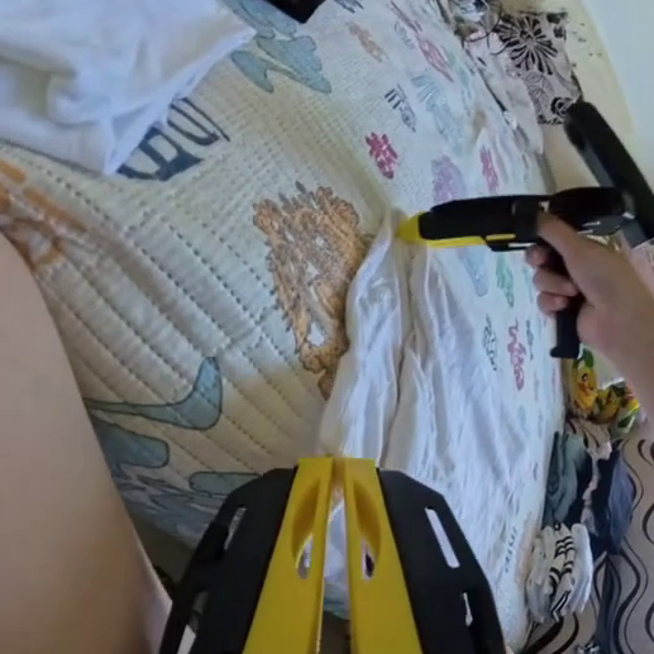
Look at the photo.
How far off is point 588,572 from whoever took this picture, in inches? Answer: Approx. 24.1in
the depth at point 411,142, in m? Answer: Approx. 0.422m
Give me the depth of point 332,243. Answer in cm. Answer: Approx. 27.6cm
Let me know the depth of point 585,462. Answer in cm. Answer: Approx. 94.3cm
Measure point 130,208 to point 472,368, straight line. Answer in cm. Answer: Approx. 40.6cm
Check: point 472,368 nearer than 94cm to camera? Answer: Yes
